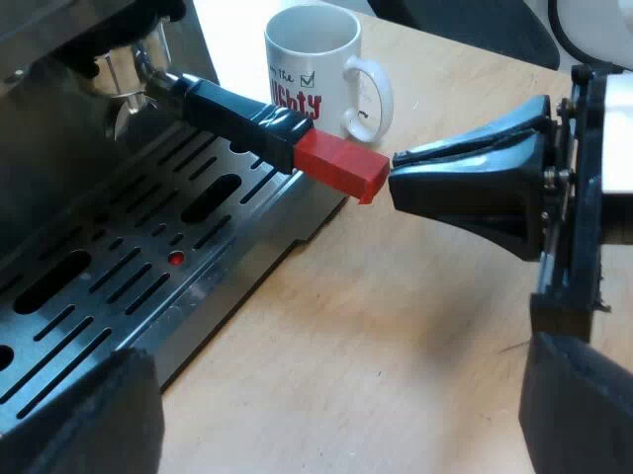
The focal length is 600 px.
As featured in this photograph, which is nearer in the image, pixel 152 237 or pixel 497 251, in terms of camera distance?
pixel 152 237

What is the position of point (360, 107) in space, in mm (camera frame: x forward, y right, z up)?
(585, 35, 142)

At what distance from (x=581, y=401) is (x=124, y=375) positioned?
7.5cm

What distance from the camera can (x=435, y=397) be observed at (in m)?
0.384

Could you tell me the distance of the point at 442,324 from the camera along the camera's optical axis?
0.419 meters

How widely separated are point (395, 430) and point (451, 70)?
1.302ft

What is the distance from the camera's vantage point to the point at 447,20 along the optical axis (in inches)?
42.10

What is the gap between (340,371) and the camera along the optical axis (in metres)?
0.397

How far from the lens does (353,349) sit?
40.8 centimetres

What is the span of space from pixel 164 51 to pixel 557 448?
31.3 centimetres

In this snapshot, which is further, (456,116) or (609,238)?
(456,116)

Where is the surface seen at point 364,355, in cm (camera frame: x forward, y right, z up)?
(40.4, 2.7, -7.0)

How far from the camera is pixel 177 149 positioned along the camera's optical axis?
0.458 m

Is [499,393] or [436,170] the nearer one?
[436,170]

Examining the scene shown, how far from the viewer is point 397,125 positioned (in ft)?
1.850

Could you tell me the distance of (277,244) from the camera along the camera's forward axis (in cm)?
42.2

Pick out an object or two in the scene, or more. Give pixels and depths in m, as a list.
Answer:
- holder [134, 84]: 0.337 m
- drip tray [119, 257]: 0.391 m
- table [396, 346]: 0.408 m
